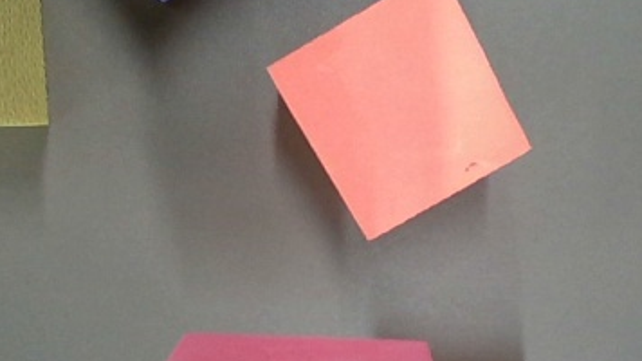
What's the grasp width for the orange block? (in millimetres) Number only. 59
How far away does the orange block sit from the point where this was shot? (in millimetres) Number only. 213
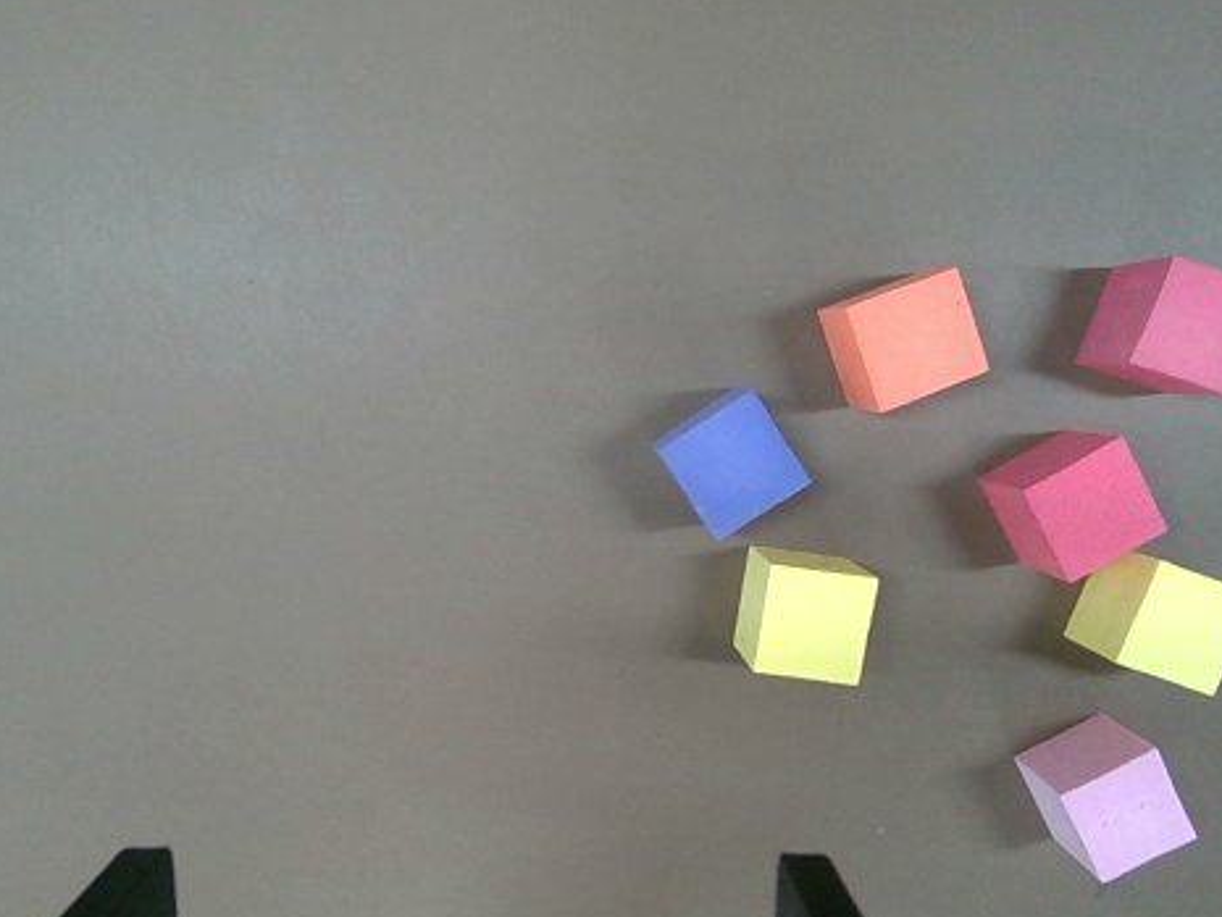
What's the grasp width for the blue block at (731, 461)? (in millimetres) Number only. 60
How far away does the yellow cube at (808, 605) sit from the point where this was shot? (in millimetres) Number only. 561
